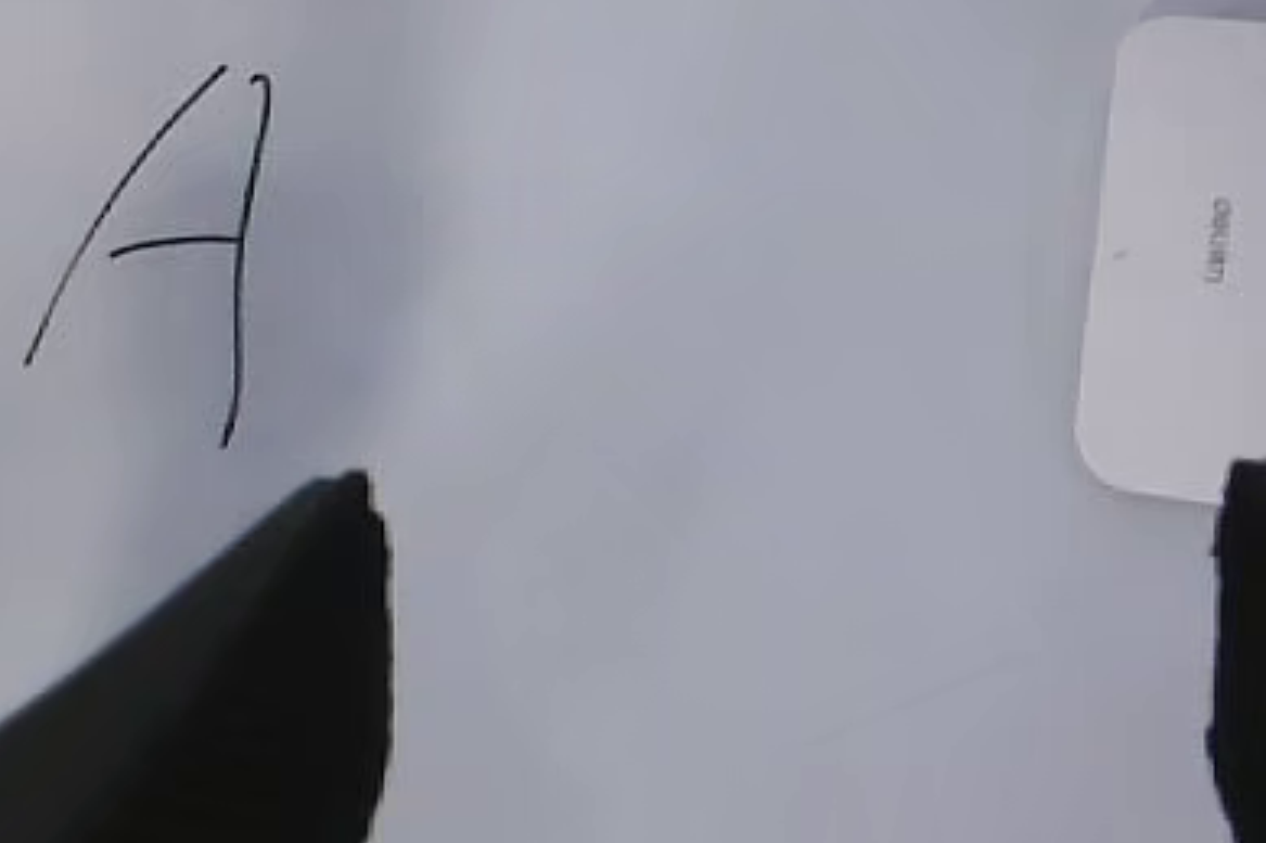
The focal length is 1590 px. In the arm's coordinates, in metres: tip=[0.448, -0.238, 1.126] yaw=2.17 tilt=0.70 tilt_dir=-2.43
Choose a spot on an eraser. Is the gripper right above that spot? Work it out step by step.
Eraser: at (1222, 252)
Going straight down, the gripper lands at: (887, 639)
Offset right in the image ≈ 0.093 m
Offset up in the image ≈ 0.099 m
Image right, in the arm's axes = (cos(yaw), sin(yaw)) = (cos(2.17), sin(2.17)) = (-0.564, 0.826)
Image up, in the arm's axes = (-sin(yaw), cos(yaw)) = (-0.826, -0.564)
Move = offset right × image right + offset up × image up = 0.093 × (-0.564, 0.826) + 0.099 × (-0.826, -0.564) = (-0.134, 0.021) m
New position = tip + move = (0.448, -0.238) + (-0.134, 0.021) = (0.314, -0.217) m
Distance to move = √((-0.134)² + 0.021²) = 0.136 m
Lined up (within 0.02 m)? 0.136 ≥ 0.02, so no
